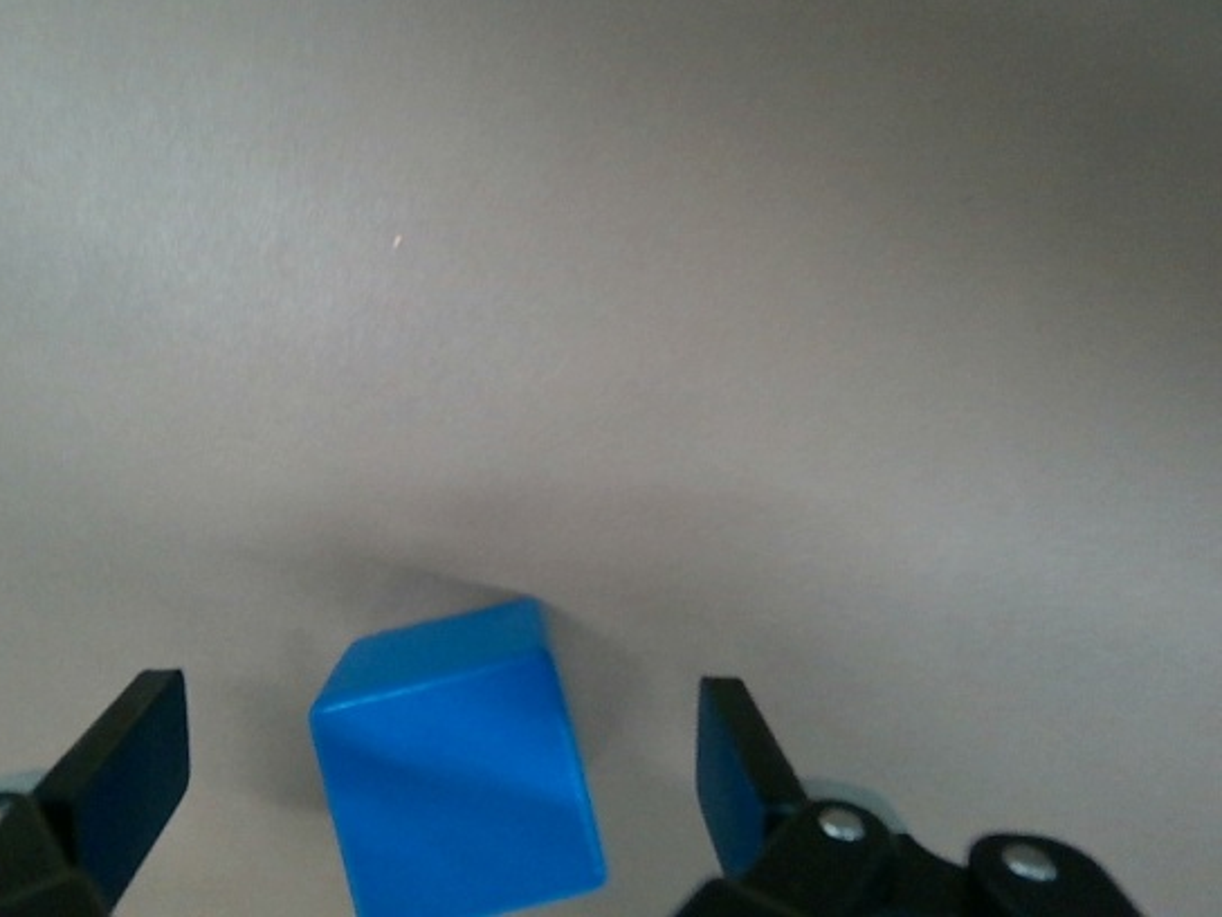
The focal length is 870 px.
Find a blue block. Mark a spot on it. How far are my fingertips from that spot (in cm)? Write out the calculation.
Where the fingertips would meet: at (451, 697), depth ≈ 16.4 cm
Blue block: at (454, 783), depth ≈ 16.3 cm
Ahead = object depth − fingertip depth = 16.3 − 16.4 = -0.1 cm
Right of the fingertips ≈ 0.1 cm
Down from the fingertips ≈ 1.6 cm
Distance = √(ahead² + right² + down²) = √((-0.1)² + 0.1² + 1.6²) = 1.6 cm
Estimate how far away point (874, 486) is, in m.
0.216
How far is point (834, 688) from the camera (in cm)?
21.4
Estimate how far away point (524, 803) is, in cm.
16.2
